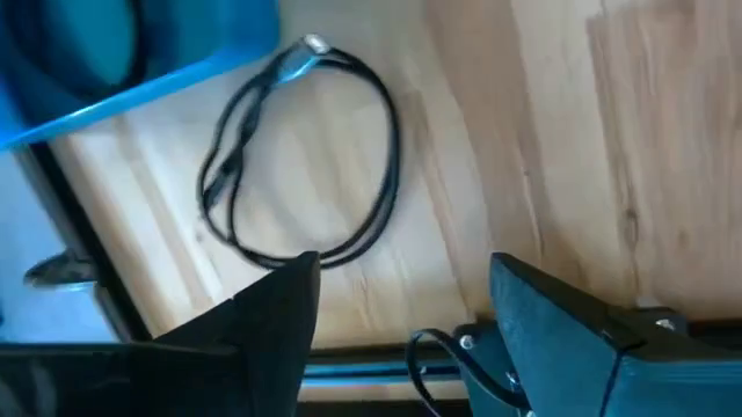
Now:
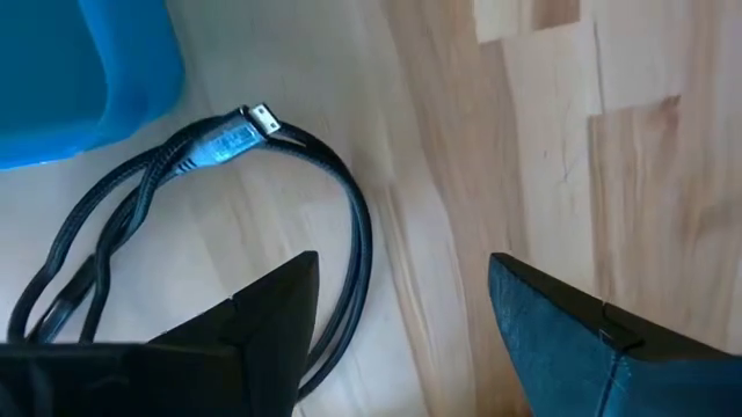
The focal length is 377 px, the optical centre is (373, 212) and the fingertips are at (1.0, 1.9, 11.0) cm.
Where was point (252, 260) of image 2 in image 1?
[326, 149]
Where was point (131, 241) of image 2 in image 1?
[253, 139]
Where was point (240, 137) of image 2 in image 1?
[305, 59]
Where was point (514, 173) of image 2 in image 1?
[520, 81]
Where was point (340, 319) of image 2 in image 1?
[374, 215]
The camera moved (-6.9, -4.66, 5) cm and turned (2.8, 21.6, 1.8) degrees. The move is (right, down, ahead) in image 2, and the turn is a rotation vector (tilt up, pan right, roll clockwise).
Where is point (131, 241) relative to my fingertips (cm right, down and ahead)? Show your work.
In image 1: (253, 139)
Lens distortion: small
Corrected for the turn = (253, 139) rotated by (-2.8, -21.6, -1.8) degrees = (64, 151)
Shift in y = 151 - 241 = -90 px
Pixels from centre = 151 - 212 = -61 px
Depth = (focal length · move down - pixels from centre · move ahead) / shift = (377 · (-4.66) - (-61) · 5) / (-90) = (-1756.82 - (-305)) / (-90) = -1451.82 / (-90) = 16.1 cm
Right of the camera = (x - centre x) · depth / focal length = (131 - 373) · 16.1 / 377 = -10.3 cm
Down from the camera = (y - centre y) · depth / focal length = (241 - 212) · 16.1 / 377 = 1.2 cm
From the fingertips = (right, down, depth) - fingertips = (-10.3, 1.2, 16.1) - (1.0, 1.9, 11.0) = (-11.3, -0.7, 5.1) cm
Would the fingertips close on that exact spot? no
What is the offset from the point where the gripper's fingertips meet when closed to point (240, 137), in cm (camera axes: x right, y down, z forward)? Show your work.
In image 1: (305, 59)
Lens distortion: small
Corrected for the turn = (305, 59) rotated by (-2.8, -21.6, -1.8) degrees = (137, 63)
Shift in x = 137 - 240 = -103 px
Pixels from centre = 137 - 373 = -236 px
Depth = (focal length · move right - pixels from centre · move ahead) / shift = (377 · (-6.9) - (-236) · 5) / (-103) = (-2601.3 - (-1180)) / (-103) = -1421.3 / (-103) = 13.8 cm
Right of the camera = (x - centre x) · depth / focal length = (240 - 373) · 13.8 / 377 = -4.9 cm
Down from the camera = (y - centre y) · depth / focal length = (137 - 212) · 13.8 / 377 = -2.7 cm
From the fingertips = (right, down, depth) - fingertips = (-4.9, -2.7, 13.8) - (1.0, 1.9, 11.0) = (-5.9, -4.6, 2.8) cm
Would the fingertips close on that exact spot? no
